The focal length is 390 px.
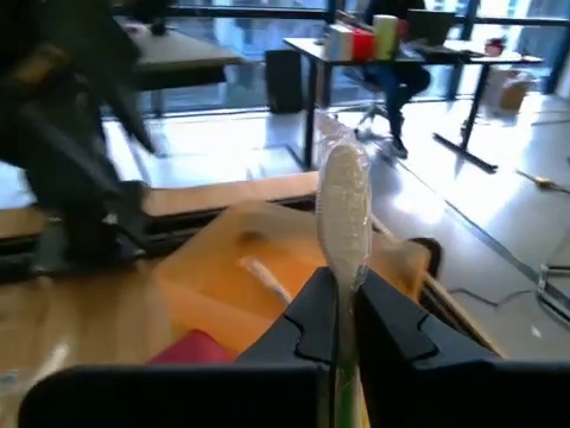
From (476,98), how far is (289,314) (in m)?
3.482

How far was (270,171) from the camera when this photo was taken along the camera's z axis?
2717mm

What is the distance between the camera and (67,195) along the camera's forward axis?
0.436 m

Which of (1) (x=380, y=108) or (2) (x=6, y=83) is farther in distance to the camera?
(1) (x=380, y=108)

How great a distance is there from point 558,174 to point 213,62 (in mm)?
3050

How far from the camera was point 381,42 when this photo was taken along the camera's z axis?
86.63 inches

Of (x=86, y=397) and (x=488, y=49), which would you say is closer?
(x=86, y=397)

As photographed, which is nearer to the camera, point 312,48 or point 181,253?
point 181,253

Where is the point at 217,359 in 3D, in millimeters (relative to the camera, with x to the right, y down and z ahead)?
(-60, 132, 351)

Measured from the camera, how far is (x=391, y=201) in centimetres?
248.2

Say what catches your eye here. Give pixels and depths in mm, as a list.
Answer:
- wrapped toothbrush (342, 226): 98 mm

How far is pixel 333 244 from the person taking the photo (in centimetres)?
9.7

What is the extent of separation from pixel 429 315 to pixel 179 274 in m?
0.381

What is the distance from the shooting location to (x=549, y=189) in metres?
2.660

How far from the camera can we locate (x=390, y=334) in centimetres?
6.5

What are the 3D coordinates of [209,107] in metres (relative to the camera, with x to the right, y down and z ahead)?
(-0.716, -1.022, 3.741)

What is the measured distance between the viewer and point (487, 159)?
10.192ft

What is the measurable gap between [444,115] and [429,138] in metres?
0.711
